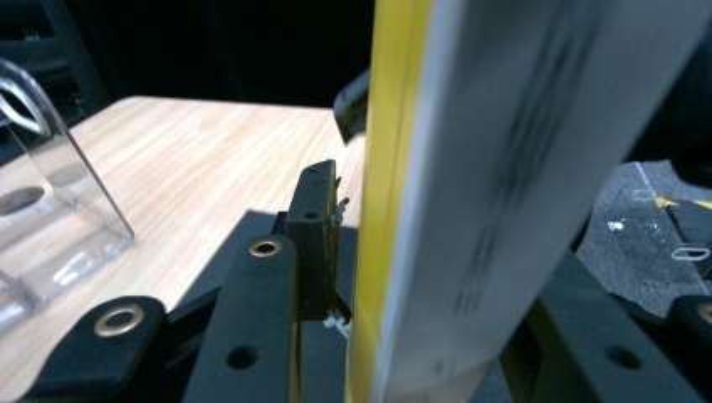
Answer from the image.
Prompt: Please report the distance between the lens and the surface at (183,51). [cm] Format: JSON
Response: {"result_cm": 134.1}

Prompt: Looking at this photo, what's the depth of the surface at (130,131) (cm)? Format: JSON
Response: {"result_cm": 47.9}

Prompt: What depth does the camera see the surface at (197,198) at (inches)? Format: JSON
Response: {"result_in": 14.0}

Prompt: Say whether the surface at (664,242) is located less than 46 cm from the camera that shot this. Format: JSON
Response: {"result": false}

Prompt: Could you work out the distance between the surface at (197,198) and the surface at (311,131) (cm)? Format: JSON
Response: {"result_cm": 15.9}

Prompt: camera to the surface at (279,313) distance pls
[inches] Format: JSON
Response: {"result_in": 2.4}

